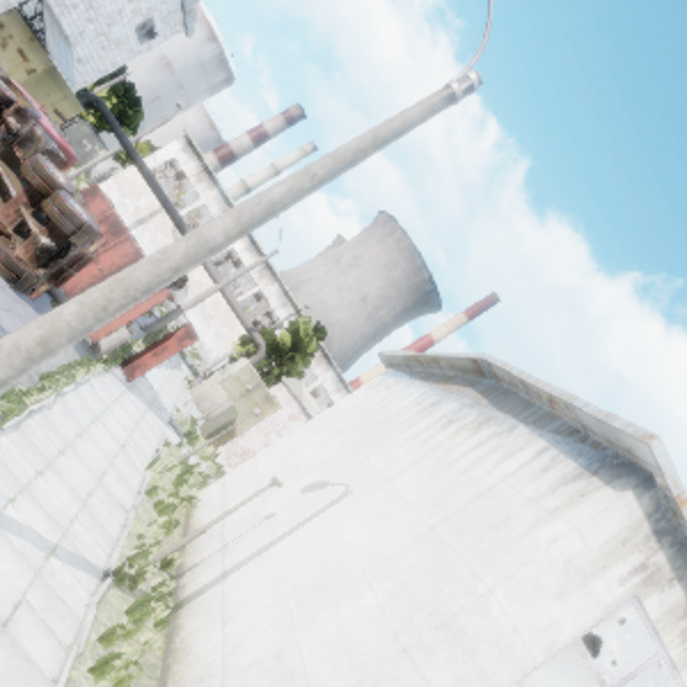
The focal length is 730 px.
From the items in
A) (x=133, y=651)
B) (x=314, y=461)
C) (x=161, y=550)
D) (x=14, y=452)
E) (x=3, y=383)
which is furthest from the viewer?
(x=314, y=461)

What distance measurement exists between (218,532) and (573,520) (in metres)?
11.6

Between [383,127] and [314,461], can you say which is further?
[314,461]

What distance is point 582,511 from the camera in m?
9.34

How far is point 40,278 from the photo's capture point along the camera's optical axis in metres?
21.8

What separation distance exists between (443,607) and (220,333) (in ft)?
196

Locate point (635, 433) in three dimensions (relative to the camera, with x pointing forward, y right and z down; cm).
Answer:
(920, 385, 119)

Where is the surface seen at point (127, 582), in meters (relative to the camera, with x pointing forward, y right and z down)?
(14.20, -4.13, 4.68)

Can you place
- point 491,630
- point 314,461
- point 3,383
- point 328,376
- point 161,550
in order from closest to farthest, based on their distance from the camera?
point 491,630 → point 3,383 → point 161,550 → point 314,461 → point 328,376

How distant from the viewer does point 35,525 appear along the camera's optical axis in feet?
40.5

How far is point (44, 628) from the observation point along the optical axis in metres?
10.1

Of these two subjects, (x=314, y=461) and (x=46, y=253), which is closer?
(x=314, y=461)

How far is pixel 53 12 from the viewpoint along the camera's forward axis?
34.2 meters

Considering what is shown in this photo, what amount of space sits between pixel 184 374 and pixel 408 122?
40.8 meters

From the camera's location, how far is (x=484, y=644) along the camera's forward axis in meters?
8.96

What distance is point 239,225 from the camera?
392 inches

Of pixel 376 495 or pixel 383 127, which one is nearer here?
pixel 383 127

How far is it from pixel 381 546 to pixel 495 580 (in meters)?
3.41

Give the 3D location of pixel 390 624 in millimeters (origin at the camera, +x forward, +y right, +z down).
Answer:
(9551, 634, 3855)

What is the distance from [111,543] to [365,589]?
6327mm

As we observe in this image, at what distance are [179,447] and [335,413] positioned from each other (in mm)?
6995

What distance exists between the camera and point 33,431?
15.4 m

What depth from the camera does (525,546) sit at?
30.8 ft
